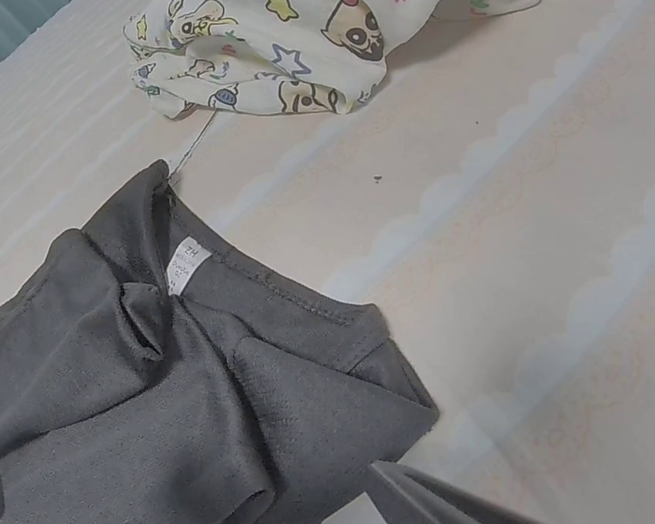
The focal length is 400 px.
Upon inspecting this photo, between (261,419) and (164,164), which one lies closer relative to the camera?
(261,419)

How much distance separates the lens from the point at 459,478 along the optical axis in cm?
12.3

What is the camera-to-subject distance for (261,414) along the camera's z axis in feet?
0.44

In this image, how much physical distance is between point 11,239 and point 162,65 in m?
0.20

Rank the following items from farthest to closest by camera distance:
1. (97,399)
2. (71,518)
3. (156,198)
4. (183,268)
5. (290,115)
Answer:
(290,115) > (156,198) > (183,268) > (97,399) > (71,518)

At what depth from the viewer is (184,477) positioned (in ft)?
0.41

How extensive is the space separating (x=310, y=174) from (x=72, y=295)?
0.480 feet

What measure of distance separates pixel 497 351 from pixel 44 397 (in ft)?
0.63

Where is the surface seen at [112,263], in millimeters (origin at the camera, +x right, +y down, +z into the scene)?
(-116, 0, 197)

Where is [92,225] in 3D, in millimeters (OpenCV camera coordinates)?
(-138, -24, 210)

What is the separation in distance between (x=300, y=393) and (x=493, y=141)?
14.6cm

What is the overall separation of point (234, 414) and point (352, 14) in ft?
0.65

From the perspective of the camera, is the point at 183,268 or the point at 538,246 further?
the point at 183,268

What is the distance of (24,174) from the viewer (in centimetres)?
32.4

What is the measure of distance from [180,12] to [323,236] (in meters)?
0.20

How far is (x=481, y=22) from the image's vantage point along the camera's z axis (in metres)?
0.24

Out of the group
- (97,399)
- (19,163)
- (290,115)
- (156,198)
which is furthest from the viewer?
(19,163)

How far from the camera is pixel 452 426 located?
0.435ft

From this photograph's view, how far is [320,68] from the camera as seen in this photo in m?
0.21

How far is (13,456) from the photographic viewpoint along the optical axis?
0.482 feet

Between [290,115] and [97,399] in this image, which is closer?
[97,399]

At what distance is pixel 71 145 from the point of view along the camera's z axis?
0.32 m

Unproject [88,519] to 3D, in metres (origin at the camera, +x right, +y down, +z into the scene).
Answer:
(-0.084, 0.102, 0.117)
